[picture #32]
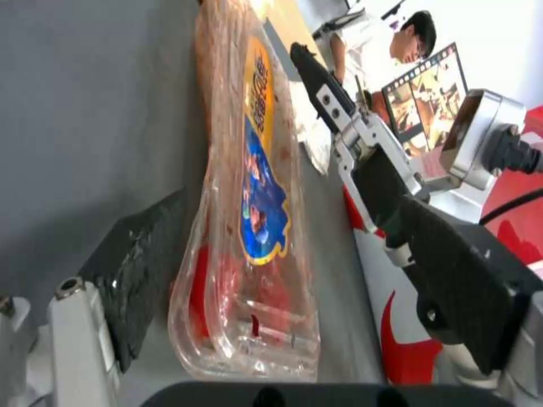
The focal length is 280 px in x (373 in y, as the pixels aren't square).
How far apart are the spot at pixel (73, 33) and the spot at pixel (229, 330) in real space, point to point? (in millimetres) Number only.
126
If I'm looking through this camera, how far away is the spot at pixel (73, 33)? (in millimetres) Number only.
129
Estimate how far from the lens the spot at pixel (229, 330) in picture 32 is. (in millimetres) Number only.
112
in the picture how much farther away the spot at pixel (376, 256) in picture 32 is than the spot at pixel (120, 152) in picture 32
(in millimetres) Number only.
293
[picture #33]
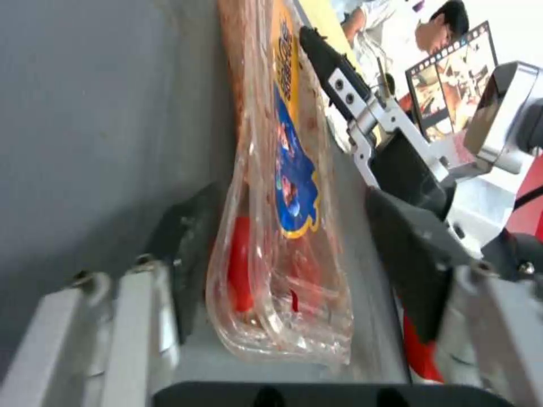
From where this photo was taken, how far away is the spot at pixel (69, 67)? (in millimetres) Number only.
103
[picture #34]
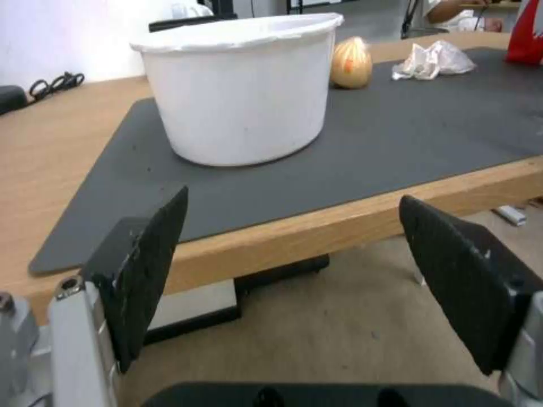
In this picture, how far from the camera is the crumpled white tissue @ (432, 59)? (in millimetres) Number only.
474
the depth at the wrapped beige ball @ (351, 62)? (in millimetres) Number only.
451
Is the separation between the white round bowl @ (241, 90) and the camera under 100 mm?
Nope.
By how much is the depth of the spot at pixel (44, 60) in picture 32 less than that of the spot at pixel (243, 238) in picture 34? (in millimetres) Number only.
98
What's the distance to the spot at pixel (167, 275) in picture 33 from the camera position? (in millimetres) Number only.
77
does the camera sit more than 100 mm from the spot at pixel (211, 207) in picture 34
Yep.
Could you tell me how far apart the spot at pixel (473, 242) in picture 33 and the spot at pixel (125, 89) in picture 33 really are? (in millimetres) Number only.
209
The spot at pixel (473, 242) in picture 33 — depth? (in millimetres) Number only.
176
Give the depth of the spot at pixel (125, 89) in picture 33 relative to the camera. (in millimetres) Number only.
121
